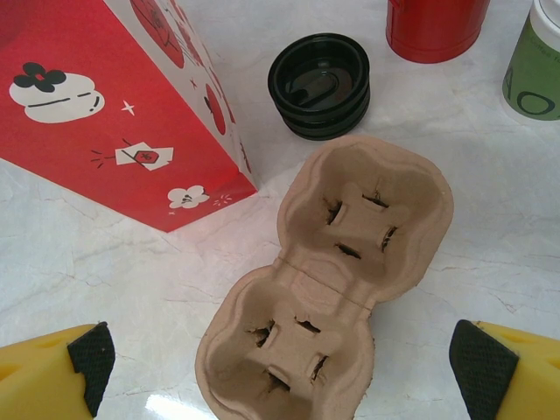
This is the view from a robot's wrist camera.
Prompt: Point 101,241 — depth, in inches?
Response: Approx. 15.1 in.

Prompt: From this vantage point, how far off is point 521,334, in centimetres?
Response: Approx. 7.9 cm.

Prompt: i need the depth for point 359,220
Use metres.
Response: Approx. 0.268 m.

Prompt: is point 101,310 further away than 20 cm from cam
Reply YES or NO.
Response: YES.

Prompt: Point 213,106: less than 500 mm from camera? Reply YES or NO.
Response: YES.

